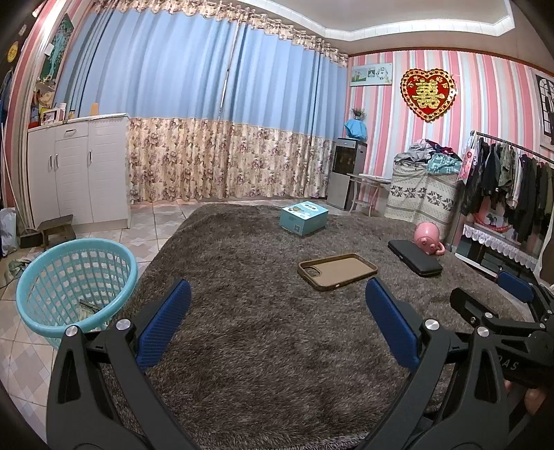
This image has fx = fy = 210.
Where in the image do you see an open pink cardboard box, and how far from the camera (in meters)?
Not in view.
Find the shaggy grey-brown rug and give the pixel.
[263, 346]
